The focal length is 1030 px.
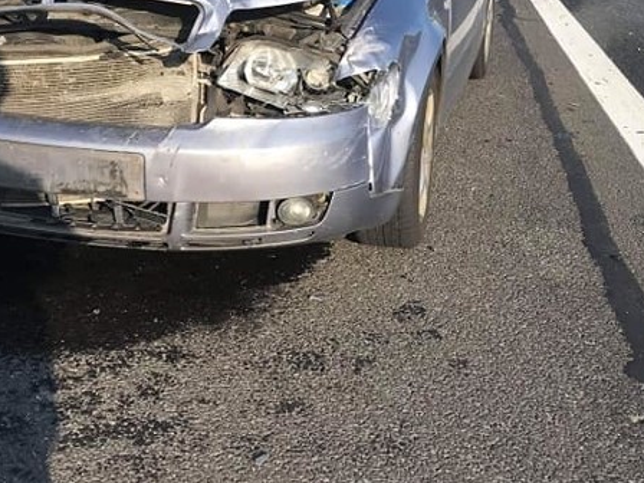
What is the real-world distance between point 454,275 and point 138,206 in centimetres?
125

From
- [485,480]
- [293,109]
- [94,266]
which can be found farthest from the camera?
[94,266]

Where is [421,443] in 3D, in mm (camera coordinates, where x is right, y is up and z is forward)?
(267, -538, 2793)

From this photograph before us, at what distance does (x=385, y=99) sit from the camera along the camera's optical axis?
3.35 m

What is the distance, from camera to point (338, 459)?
2717 mm

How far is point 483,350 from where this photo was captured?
3299mm

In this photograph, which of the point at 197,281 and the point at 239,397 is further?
the point at 197,281

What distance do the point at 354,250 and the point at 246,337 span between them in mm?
817

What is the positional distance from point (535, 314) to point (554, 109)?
3064 mm

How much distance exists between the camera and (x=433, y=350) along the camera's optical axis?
130 inches

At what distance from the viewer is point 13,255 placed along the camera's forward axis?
3869mm

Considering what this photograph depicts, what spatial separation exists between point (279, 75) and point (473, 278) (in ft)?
3.65

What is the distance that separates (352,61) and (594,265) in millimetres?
1364

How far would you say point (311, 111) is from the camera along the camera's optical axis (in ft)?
10.6

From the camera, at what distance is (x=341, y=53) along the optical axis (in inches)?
130

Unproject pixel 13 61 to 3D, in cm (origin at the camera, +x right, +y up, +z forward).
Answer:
(-99, 58, 328)

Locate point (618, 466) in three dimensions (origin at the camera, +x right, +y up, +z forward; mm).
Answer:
(771, -582, 2711)

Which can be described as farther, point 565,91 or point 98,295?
point 565,91

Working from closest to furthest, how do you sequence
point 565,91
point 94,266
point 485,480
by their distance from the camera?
point 485,480 → point 94,266 → point 565,91

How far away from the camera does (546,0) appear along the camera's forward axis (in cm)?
1073

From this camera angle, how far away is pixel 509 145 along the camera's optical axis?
5532mm

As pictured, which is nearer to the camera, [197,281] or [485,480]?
[485,480]

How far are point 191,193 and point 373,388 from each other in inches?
31.3
